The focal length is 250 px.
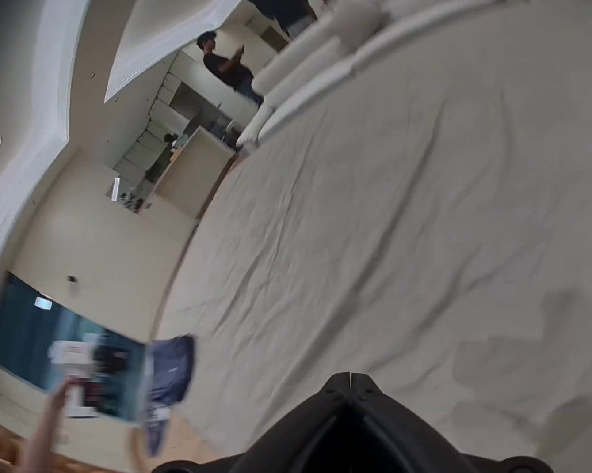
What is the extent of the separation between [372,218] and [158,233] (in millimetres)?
3697

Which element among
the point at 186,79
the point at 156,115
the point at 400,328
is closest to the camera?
the point at 400,328

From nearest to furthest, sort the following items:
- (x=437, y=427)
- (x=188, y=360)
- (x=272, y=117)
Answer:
(x=437, y=427)
(x=188, y=360)
(x=272, y=117)

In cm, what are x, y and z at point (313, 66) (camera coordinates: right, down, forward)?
(8.3, -161.5, 206.8)

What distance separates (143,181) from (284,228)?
6.641m

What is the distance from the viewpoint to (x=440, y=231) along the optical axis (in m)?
0.252

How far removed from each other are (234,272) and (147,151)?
6.961 meters

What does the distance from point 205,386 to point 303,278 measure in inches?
13.68

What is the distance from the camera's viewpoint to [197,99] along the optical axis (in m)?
5.258

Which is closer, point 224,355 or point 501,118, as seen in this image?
point 501,118

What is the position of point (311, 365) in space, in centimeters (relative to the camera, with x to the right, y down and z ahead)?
(1.5, 16.4, 29.3)

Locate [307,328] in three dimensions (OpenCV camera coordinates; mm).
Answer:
(13, 127, 331)

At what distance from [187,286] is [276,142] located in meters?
0.677

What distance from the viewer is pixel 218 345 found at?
50.6 cm

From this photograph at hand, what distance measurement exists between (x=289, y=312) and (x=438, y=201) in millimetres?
266

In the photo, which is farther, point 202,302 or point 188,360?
point 202,302

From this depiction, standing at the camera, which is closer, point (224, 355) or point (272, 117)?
point (224, 355)

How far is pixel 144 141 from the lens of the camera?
5.875m

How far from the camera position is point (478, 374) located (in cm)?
15.1

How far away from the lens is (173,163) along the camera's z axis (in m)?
3.809

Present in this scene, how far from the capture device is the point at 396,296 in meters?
0.256

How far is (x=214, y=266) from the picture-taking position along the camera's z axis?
2.520ft

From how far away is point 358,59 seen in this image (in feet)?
4.954
